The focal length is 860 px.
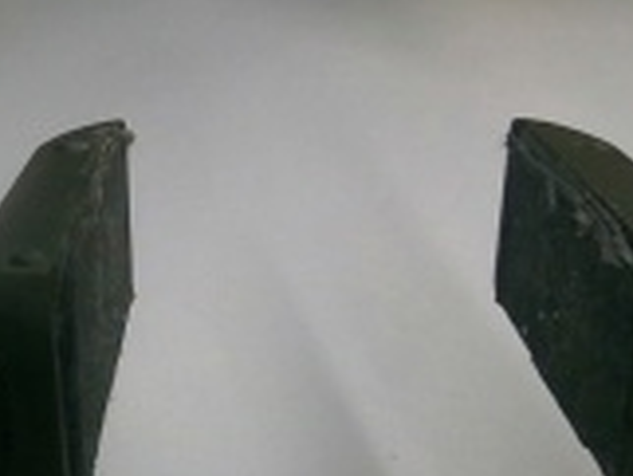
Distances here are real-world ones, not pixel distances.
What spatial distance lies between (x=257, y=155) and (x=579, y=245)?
0.136 meters

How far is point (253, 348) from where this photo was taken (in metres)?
0.186

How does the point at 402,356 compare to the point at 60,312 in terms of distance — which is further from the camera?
the point at 402,356

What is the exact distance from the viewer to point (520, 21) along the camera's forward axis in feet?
0.755

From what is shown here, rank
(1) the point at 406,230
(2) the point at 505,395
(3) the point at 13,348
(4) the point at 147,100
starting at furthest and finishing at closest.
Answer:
(4) the point at 147,100 → (1) the point at 406,230 → (2) the point at 505,395 → (3) the point at 13,348

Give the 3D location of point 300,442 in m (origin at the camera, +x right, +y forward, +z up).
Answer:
(-0.004, 0.173, -0.040)

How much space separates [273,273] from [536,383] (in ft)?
0.197

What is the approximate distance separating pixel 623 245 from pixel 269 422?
110mm

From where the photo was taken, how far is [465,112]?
21.4 cm

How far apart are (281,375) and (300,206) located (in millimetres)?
43

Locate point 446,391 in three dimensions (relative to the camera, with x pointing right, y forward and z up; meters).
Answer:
(0.025, 0.176, -0.030)

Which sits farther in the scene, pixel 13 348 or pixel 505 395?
pixel 505 395

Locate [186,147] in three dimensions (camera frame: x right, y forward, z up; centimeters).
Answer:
(-3.4, 21.9, 2.4)

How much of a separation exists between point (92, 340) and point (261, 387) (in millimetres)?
101

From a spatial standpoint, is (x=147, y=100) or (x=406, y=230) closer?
(x=406, y=230)

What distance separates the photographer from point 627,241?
7.8 centimetres

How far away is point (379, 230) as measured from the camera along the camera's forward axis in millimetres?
198

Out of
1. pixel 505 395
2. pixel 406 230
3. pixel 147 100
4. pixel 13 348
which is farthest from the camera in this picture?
pixel 147 100

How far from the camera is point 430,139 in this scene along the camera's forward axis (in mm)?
211

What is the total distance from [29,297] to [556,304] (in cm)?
5.4

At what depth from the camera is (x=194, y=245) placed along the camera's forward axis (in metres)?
0.202

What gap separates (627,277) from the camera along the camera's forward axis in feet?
0.254

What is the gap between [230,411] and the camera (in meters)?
0.178
